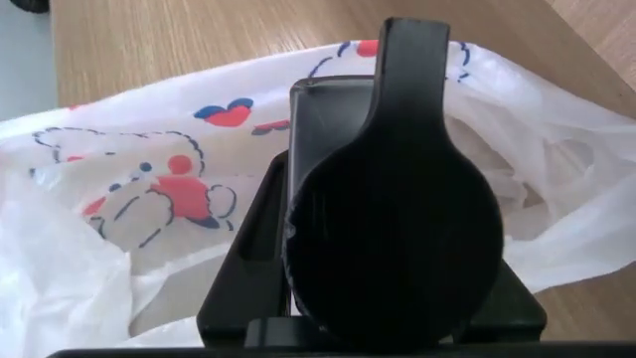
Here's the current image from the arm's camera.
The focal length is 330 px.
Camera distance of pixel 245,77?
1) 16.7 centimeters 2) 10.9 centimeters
1
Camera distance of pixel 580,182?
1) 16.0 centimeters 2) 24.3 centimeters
1
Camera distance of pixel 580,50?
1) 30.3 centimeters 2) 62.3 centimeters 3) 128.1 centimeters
1
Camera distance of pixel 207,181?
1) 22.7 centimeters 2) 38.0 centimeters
1
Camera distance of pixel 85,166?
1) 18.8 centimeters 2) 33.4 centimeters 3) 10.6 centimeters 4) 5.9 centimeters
1
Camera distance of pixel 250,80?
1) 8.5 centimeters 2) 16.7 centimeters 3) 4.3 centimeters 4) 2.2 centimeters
2
